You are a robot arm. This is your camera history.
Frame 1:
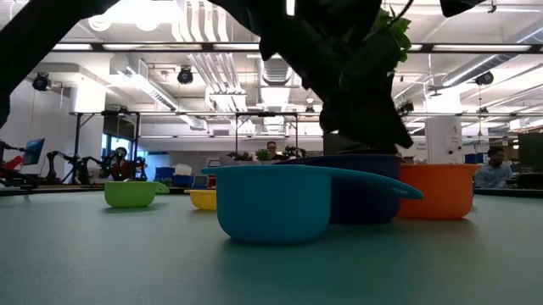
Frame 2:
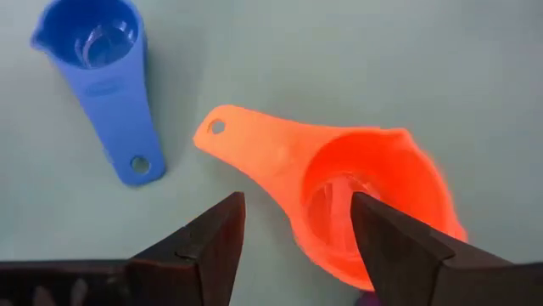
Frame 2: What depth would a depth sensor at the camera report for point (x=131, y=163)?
About 16.2 cm.
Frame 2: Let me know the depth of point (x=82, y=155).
Depth: 17.0 cm.
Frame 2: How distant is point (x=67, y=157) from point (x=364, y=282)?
My estimate is 18.3 cm.
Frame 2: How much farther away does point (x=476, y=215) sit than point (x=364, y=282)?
By about 6.2 cm.
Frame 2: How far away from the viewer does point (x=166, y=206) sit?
I'd say 16.6 cm.
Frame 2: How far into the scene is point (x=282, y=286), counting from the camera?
It's roughly 15.8 cm from the lens.
